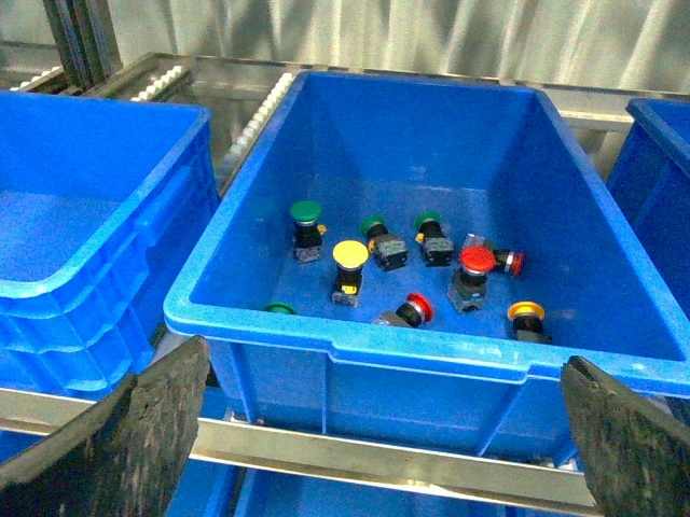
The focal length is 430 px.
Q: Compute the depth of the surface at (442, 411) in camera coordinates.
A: 33.7 centimetres from the camera.
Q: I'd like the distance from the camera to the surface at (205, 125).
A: 50.2 centimetres, roughly.
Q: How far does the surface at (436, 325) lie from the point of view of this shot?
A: Estimated at 48.7 centimetres.
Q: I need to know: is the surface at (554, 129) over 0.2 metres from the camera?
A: yes
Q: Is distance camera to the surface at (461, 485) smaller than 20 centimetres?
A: no
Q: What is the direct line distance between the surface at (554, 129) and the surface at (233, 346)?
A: Roughly 46.6 centimetres.
